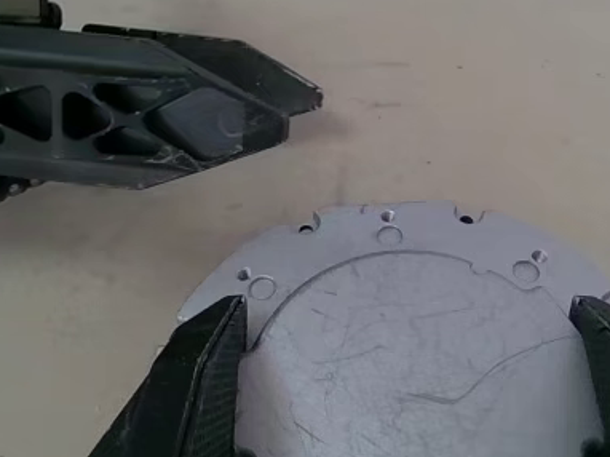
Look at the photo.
What's the distance from my viewpoint to pixel 593,267, in inches? Roughly is fine. Spell it out.
Answer:
Four inches.
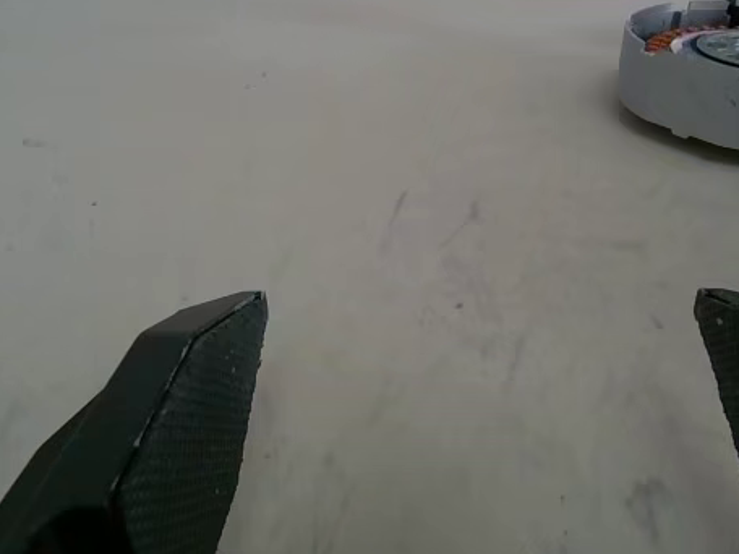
What's the distance from my viewpoint to pixel 687,182, in inches? Roughly is fine. Spell it out.
Answer:
Seven inches.
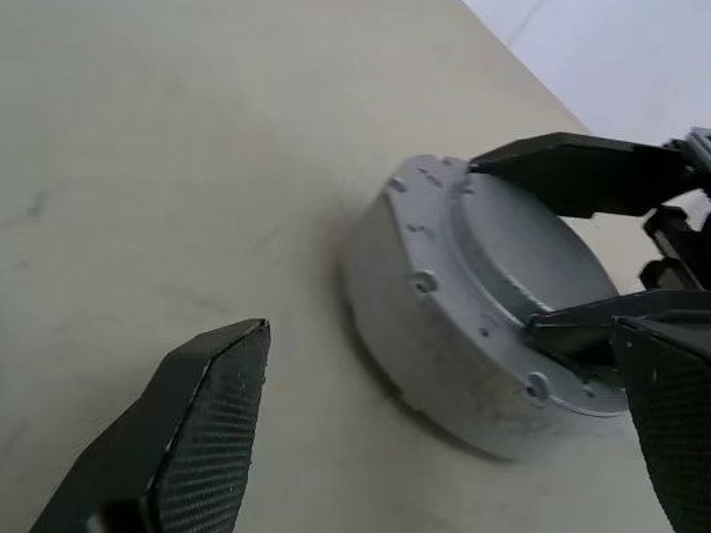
What's the distance from my viewpoint to pixel 696,517, in inches? Roughly is fine. Spell it out.
Answer:
Three inches.
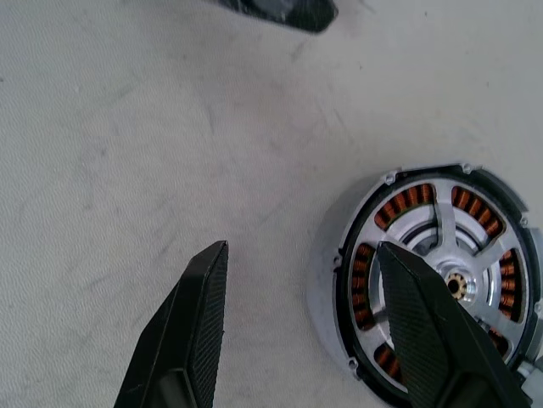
What's the distance from my viewpoint to pixel 206,82, in inches? Roughly is fine. Spell it out.
Answer:
Five inches.
